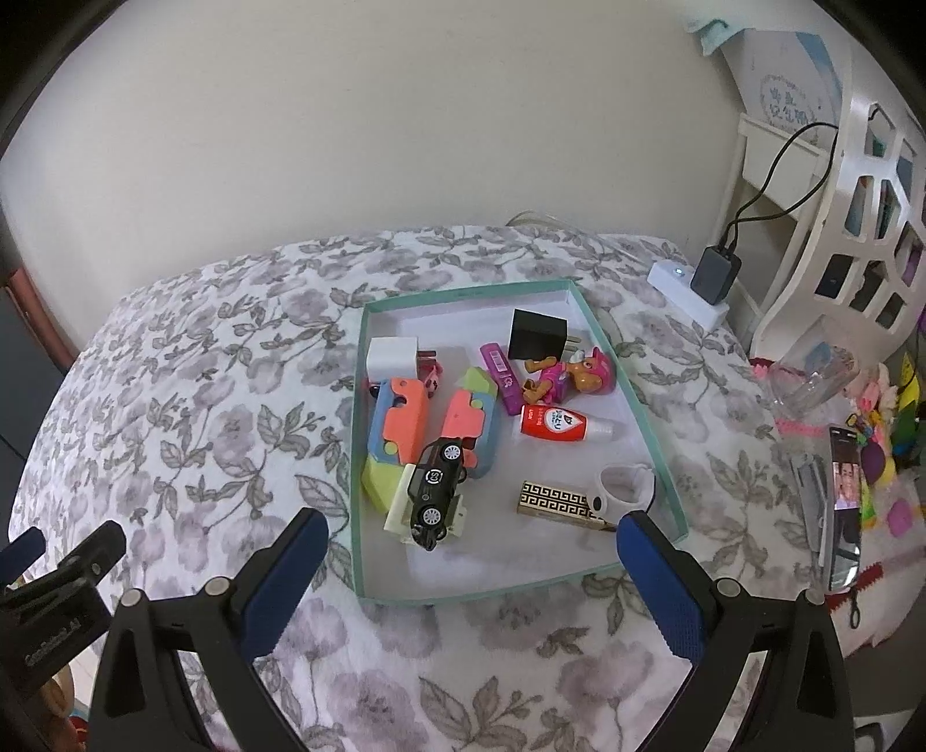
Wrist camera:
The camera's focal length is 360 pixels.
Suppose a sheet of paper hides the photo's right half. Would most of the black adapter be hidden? yes
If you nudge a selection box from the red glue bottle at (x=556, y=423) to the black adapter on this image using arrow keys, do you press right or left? right
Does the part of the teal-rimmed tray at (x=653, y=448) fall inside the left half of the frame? no
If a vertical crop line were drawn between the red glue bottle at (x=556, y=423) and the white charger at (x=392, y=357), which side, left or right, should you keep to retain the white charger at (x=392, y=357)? left
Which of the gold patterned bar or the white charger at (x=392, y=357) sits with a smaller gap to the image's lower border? the gold patterned bar
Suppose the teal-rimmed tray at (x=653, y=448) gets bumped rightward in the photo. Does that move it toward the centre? no
